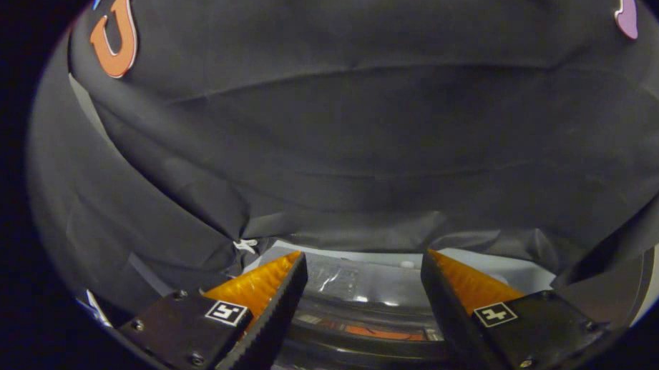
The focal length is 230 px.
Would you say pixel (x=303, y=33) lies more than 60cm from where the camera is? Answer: No
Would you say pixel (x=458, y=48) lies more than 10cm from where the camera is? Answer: Yes
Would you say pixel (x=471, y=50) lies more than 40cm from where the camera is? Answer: No
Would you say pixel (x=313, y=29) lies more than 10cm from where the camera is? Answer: Yes
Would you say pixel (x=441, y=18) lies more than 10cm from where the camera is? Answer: Yes
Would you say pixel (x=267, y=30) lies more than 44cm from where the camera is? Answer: No
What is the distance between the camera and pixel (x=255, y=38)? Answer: 25.0cm
